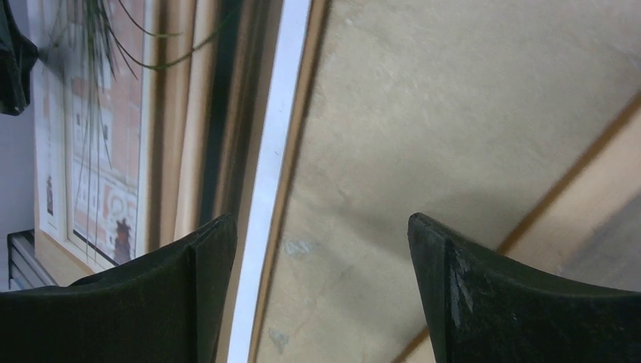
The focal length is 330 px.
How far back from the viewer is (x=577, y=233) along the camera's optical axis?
0.122 metres

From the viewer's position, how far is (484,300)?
0.080 m

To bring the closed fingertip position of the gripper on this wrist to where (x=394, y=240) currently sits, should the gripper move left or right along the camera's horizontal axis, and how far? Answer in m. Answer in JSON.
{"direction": "right", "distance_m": 0.035}

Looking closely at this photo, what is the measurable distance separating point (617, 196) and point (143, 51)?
26.9 centimetres

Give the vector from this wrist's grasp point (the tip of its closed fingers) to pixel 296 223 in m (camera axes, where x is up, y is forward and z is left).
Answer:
(-0.006, 0.038, 0.015)

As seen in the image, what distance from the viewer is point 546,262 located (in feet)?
0.424

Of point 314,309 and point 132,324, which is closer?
point 132,324

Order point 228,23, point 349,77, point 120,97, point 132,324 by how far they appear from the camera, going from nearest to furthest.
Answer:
point 132,324 → point 349,77 → point 228,23 → point 120,97

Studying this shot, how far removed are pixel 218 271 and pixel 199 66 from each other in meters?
0.135

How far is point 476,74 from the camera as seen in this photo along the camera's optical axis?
0.423 ft

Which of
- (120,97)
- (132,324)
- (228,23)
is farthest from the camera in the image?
(120,97)

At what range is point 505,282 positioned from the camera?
2.87 inches

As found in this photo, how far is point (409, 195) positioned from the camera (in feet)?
0.499

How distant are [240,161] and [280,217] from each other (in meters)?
0.041

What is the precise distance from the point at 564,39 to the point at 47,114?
402mm

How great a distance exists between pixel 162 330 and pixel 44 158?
35.3 cm

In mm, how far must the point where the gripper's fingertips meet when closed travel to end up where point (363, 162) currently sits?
35

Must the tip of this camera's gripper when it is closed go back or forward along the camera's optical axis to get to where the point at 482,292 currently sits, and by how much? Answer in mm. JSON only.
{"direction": "back", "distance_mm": 69}

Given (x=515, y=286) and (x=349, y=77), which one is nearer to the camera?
(x=515, y=286)

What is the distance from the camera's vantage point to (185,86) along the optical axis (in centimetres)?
20.8

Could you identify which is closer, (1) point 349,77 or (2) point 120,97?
(1) point 349,77

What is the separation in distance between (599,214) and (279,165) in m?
0.143

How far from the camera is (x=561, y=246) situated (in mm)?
126

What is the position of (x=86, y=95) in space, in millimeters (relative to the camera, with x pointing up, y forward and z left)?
(76, 269, 199)

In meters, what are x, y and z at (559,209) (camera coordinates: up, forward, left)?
(-0.008, 0.124, -0.089)

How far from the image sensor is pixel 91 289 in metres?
0.066

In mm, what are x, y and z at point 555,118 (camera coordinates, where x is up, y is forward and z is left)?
(25, 119, -84)
